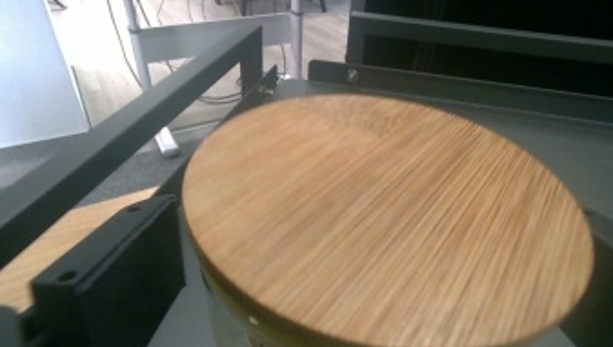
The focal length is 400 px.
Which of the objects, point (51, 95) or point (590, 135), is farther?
point (51, 95)

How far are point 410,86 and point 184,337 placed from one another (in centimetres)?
21.0

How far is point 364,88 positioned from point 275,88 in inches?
2.39

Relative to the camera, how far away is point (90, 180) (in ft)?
0.369

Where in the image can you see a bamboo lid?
(386, 220)

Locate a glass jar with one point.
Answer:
[370, 333]

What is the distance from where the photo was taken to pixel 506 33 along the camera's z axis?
0.779 ft

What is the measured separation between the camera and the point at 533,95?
249mm

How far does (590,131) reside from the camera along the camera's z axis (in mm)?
236

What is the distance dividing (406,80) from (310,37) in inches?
105.90

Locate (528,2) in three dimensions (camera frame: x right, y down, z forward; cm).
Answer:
(53.1, -40.8, 93.9)

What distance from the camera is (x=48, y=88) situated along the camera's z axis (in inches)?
69.87

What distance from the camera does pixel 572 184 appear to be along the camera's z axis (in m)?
0.193

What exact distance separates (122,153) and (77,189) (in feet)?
0.064

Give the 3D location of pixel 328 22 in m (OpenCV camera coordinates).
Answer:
(0.170, -1.152, 3.062)

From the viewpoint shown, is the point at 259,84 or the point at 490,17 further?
the point at 490,17

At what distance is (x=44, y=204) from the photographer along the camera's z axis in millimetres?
98

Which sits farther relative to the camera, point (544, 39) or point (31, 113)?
point (31, 113)

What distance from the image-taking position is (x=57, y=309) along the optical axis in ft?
0.201
